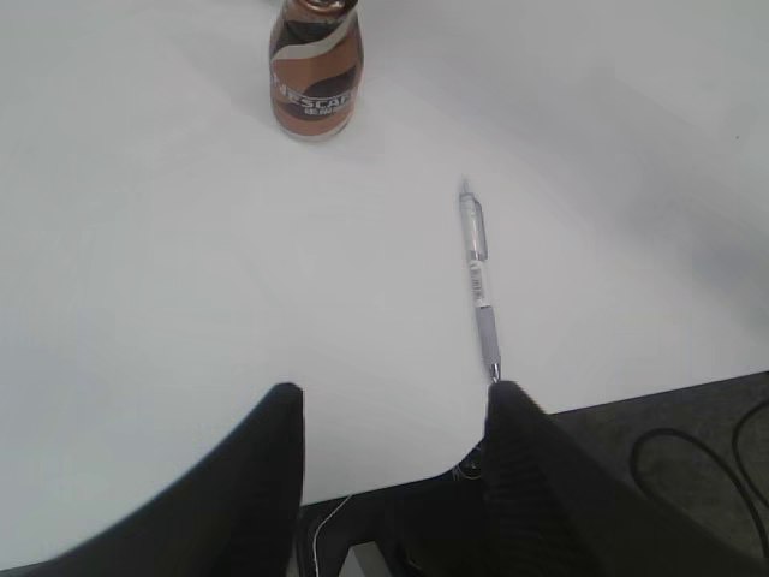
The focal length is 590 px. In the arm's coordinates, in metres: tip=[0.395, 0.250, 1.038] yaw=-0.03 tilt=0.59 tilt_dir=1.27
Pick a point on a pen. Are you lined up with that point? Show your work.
Pen: at (476, 249)
Going straight down, the gripper lands at: (314, 399)
Gap right in the picture ~ 0.111 m
Gap up in the picture ~ 0.105 m
Picture right, in the arm's axes = (cos(yaw), sin(yaw)) = (cos(-0.03), sin(-0.03)) = (1.000, -0.030)
Picture up, in the arm's axes = (-sin(yaw), cos(yaw)) = (0.030, 1.000)
Move = gap right * picture right + gap up * picture up = 0.111 * (1.000, -0.030) + 0.105 * (0.030, 1.000) = (0.114, 0.102) m
Goal = tip + move = (0.395, 0.250) + (0.114, 0.102) = (0.509, 0.352) m
Length of the move = sqrt(0.114**2 + 0.102**2) = 0.153 m
Lined up (within 0.02 m)? 0.153 >= 0.02, so no
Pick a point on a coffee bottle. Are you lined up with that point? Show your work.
Coffee bottle: at (316, 47)
Going straight down, the gripper lands at: (314, 399)
Gap right in the picture ~ -0.011 m
Gap up in the picture ~ 0.188 m
Picture right, in the arm's axes = (cos(yaw), sin(yaw)) = (cos(-0.03), sin(-0.03)) = (1.000, -0.030)
Picture up, in the arm's axes = (-sin(yaw), cos(yaw)) = (0.030, 1.000)
Move = gap right * picture right + gap up * picture up = -0.011 * (1.000, -0.030) + 0.188 * (0.030, 1.000) = (-0.005, 0.188) m
Goal = tip + move = (0.395, 0.250) + (-0.005, 0.188) = (0.390, 0.438) m
Length of the move = sqrt((-0.005)**2 + 0.188**2) = 0.188 m
Lined up (within 0.02 m)? 0.188 >= 0.02, so no
